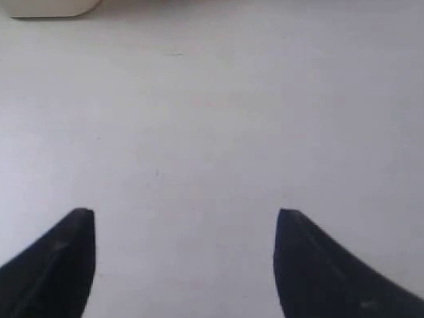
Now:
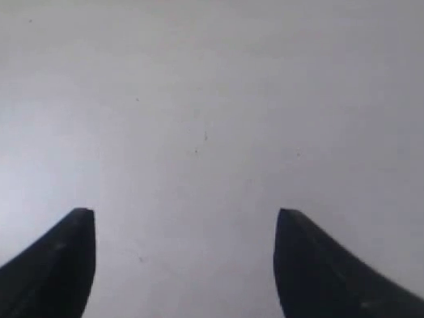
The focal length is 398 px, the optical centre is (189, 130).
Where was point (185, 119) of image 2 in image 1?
[140, 158]
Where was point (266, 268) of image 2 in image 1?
[202, 281]
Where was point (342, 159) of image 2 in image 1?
[261, 195]
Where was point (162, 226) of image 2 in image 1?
[119, 249]
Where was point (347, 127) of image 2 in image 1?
[265, 170]
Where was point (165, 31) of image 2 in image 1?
[123, 81]
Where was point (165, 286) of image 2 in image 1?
[122, 299]
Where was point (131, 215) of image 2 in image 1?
hidden
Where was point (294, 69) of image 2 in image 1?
[228, 120]
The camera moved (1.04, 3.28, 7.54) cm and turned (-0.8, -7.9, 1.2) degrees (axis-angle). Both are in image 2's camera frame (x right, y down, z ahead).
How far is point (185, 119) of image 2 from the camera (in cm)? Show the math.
Same point in image 1: (140, 158)
Lens distortion: small
With the camera's turn undone = (140, 158) rotated by (0.8, 7.9, -1.2) degrees = (196, 153)
Parallax in y = 153 - 119 = 34 px
Pixels from centre = 153 - 130 = 23 px
Depth = (focal length * move down - pixels from centre * move ahead) / parallax = (398 * 3.28 - 23 * 7.54) / 34 = (1305.44 - 173.42) / 34 = 1132.02 / 34 = 33.3 cm
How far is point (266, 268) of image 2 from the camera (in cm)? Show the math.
Same point in image 1: (202, 281)
Lens distortion: small
With the camera's turn undone = (202, 281) rotated by (0.8, 7.9, -1.2) degrees = (260, 276)
Parallax in y = 276 - 268 = 8 px, too small to triangulate
Depth: about 27.1 cm
